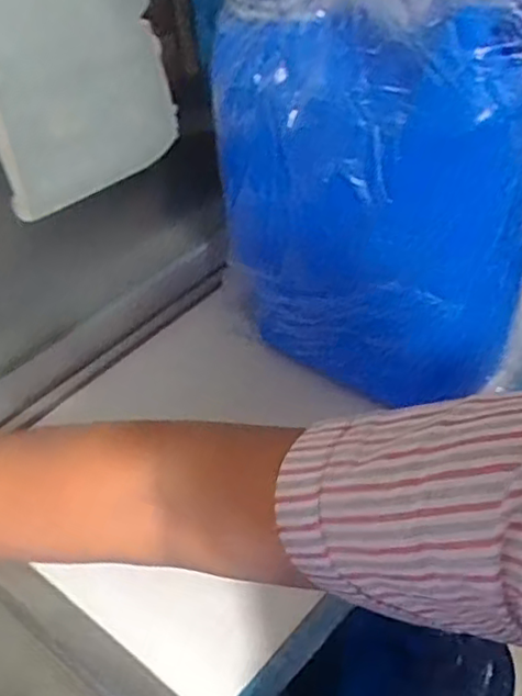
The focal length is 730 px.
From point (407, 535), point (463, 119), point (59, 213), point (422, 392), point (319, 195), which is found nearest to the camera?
point (407, 535)

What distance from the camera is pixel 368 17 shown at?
64.2 centimetres

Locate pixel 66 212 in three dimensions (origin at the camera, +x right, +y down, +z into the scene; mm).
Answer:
(-252, -175, 946)

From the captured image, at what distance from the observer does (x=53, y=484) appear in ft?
1.237

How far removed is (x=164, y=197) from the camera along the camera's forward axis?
104.6cm

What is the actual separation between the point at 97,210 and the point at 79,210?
2.2cm

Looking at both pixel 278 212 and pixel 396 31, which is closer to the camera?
pixel 396 31

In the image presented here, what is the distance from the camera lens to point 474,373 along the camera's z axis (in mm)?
774

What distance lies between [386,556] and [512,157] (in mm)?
449

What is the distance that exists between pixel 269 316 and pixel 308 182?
193mm

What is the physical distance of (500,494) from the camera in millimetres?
248

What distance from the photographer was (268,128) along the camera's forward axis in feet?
2.314

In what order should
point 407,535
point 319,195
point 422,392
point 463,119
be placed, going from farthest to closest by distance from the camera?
point 422,392, point 319,195, point 463,119, point 407,535

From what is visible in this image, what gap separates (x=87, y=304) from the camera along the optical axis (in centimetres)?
104.1

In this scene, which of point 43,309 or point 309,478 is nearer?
point 309,478

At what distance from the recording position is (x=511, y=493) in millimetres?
243

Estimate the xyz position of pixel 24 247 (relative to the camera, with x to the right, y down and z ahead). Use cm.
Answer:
(-31.4, -13.3, 96.8)

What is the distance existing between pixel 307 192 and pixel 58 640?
0.470m

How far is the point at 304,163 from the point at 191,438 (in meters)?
0.393

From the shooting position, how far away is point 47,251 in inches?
38.43

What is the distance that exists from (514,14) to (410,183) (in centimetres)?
14.8

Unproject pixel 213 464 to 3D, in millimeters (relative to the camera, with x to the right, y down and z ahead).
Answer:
(-24, 59, 363)

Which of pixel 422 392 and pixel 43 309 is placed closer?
pixel 422 392
